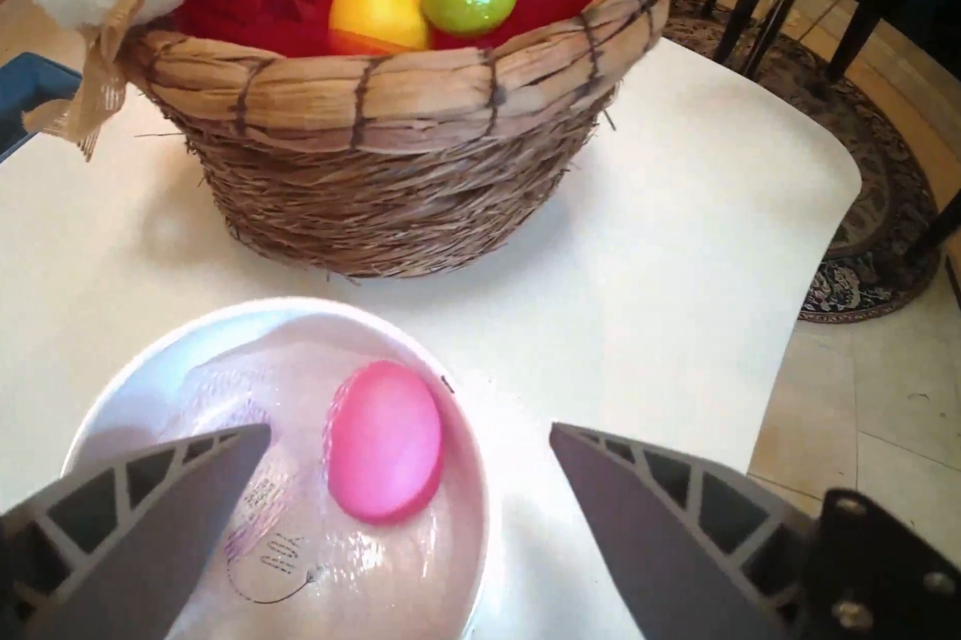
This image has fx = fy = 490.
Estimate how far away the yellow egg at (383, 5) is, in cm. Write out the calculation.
Actual size ≈ 3.2 cm
Endpoints: (330, 5), (420, 5)
Size in pixels = 420 - 330 = 90 px
Depth = focal length × actual size / size in pixels = 490 × 3.2 / 90 = 17.4 cm
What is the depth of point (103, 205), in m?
0.27
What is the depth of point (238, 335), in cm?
17.8
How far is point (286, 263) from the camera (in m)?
0.25
